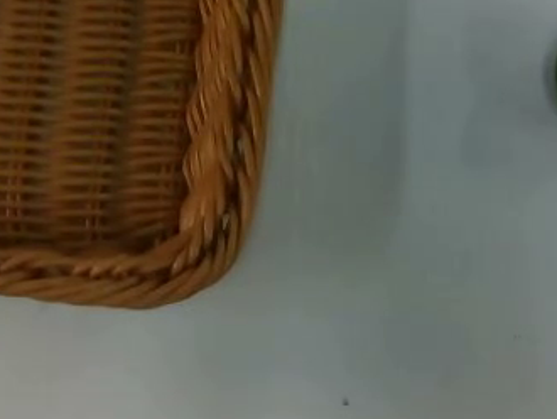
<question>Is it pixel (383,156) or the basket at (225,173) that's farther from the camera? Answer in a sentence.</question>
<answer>Measured from the camera, the farther of pixel (383,156) and the basket at (225,173) is pixel (383,156).</answer>
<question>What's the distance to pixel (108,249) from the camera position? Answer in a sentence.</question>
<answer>From where the picture was taken, pixel (108,249) is about 351 millimeters away.</answer>
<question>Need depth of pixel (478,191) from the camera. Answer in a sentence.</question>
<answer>The camera sees pixel (478,191) at a depth of 371 millimeters.</answer>
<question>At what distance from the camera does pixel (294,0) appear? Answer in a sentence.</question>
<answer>Pixel (294,0) is at a depth of 399 millimeters.</answer>
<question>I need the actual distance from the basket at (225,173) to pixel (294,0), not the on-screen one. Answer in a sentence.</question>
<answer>The real-world distance between the basket at (225,173) and pixel (294,0) is approximately 116 millimeters.</answer>
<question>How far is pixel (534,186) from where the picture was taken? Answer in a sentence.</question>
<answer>Looking through the camera, pixel (534,186) is about 370 millimeters away.</answer>
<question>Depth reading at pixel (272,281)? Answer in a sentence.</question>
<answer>The distance between the lens and pixel (272,281) is 363 millimeters.</answer>
